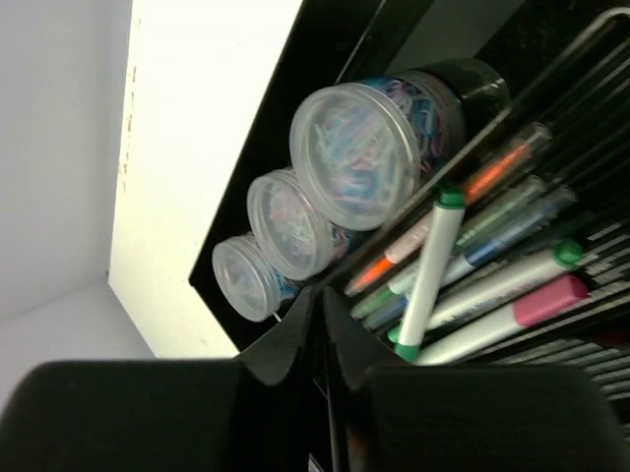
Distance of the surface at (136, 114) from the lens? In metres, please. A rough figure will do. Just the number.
0.40
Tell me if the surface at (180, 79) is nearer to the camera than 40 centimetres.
yes
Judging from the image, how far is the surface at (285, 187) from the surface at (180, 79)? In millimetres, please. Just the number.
192
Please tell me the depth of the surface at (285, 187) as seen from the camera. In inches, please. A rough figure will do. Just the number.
7
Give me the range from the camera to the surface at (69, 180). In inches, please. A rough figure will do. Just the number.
20
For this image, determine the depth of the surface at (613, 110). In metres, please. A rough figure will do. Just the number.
0.13
